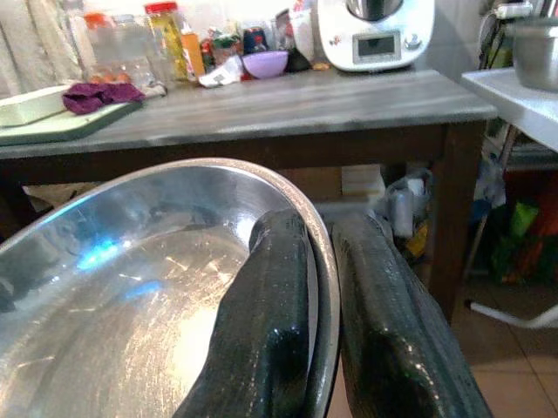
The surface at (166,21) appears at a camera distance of 112.4 centimetres.
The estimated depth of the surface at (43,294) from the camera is 17.0 centimetres.
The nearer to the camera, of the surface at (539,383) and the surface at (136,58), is the surface at (539,383).
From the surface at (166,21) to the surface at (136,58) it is 15.8 centimetres.
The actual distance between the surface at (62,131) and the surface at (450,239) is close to 82.6 centimetres.
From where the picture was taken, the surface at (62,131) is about 72.9 centimetres away.
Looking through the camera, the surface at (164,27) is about 113.2 centimetres away.
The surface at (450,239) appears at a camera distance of 72.3 centimetres.
